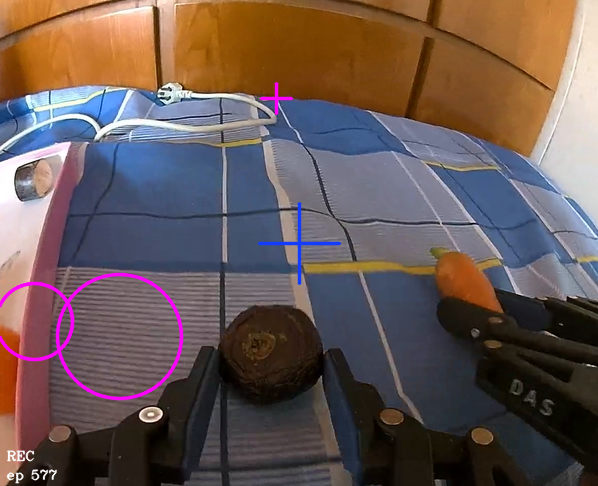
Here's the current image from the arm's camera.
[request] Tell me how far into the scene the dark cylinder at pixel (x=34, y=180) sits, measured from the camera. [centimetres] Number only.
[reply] 17.1
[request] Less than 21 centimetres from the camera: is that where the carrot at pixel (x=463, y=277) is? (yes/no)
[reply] Yes
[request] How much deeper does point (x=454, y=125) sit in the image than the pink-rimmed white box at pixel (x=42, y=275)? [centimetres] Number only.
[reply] 38.7
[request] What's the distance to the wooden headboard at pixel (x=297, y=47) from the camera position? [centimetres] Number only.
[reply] 37.7
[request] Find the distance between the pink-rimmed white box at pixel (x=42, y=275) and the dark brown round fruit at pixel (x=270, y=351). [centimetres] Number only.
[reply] 11.8
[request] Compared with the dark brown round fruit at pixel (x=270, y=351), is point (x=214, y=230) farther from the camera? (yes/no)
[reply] Yes
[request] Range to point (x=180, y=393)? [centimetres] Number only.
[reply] 8.0
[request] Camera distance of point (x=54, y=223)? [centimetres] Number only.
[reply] 14.4
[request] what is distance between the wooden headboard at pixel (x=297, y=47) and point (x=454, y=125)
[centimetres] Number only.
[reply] 31.8
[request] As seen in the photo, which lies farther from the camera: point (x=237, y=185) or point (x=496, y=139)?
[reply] point (x=496, y=139)
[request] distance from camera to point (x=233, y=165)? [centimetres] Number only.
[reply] 24.8
